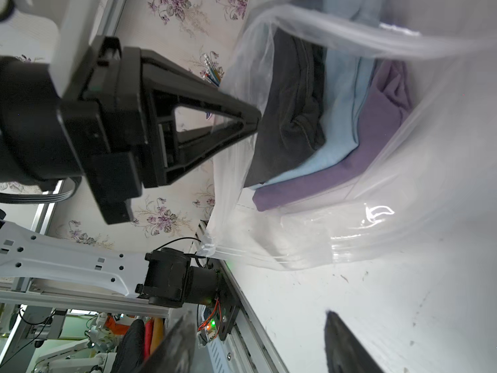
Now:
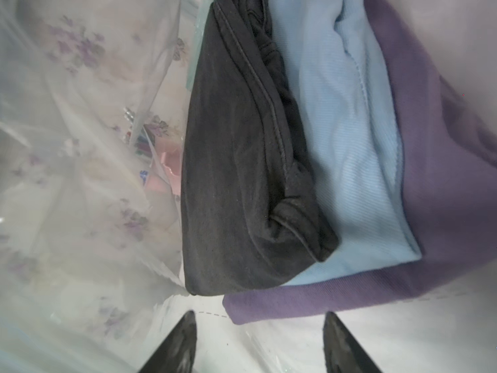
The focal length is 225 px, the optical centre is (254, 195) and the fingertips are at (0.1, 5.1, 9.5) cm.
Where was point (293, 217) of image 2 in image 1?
[303, 121]
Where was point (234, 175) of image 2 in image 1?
[276, 102]
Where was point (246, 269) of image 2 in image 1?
[274, 157]
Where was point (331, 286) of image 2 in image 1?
[318, 174]
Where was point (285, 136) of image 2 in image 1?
[311, 83]
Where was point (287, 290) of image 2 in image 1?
[294, 180]
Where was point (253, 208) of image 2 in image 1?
[284, 117]
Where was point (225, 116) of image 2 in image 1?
[279, 68]
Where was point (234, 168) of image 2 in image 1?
[278, 98]
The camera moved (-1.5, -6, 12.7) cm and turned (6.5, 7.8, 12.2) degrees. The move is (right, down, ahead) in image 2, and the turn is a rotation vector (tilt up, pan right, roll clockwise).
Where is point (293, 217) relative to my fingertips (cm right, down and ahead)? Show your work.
Match in image 1: (303, 121)
Lens distortion: small, but non-square pixels can throw off triangulation
Depth ≈ 12.2 cm
Right of the camera = (x - centre x) * depth / focal length = (293 - 254) * 12.2 / 225 = 2.1 cm
Down from the camera = (y - centre y) * depth / focal length = (217 - 195) * 12.2 / 225 = 1.2 cm
Offset = (right, down, depth) - fingertips = (2.1, 1.2, 12.2) - (0.1, 5.1, 9.5) = (2.0, -3.9, 2.7) cm
Between the fingers? no
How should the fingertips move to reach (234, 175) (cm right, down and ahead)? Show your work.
Match in image 1: (276, 102)
Lens distortion: small, but non-square pixels can throw off triangulation
Depth ≈ 16.8 cm
Right of the camera = (x - centre x) * depth / focal length = (234 - 254) * 16.8 / 225 = -1.5 cm
Down from the camera = (y - centre y) * depth / focal length = (175 - 195) * 16.8 / 225 = -1.5 cm
Offset = (right, down, depth) - fingertips = (-1.5, -1.5, 16.8) - (0.1, 5.1, 9.5) = (-1.6, -6.6, 7.3) cm
Between the fingers? no
